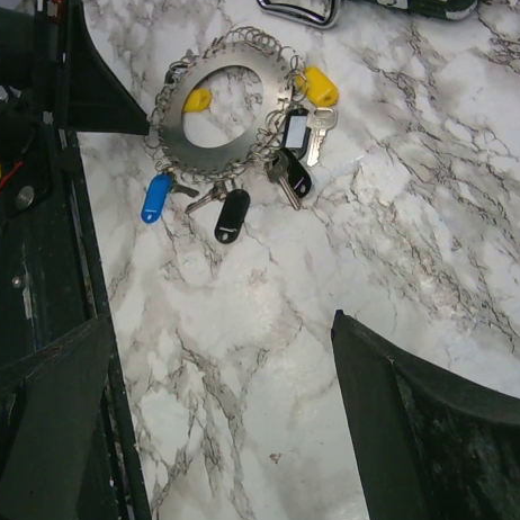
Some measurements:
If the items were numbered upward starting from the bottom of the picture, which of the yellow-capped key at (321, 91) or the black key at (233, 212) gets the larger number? the yellow-capped key
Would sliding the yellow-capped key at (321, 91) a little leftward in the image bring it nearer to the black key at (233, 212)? yes
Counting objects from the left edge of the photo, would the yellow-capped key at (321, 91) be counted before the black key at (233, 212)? no
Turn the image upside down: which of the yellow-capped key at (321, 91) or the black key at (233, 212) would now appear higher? the black key
